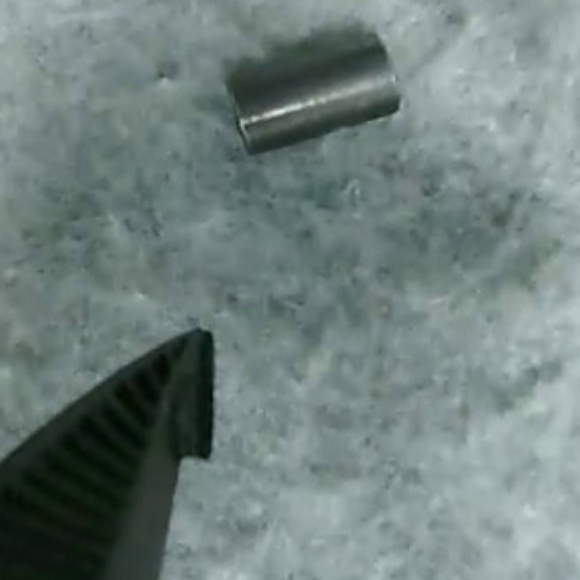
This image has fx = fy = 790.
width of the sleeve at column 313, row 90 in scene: 33 millimeters
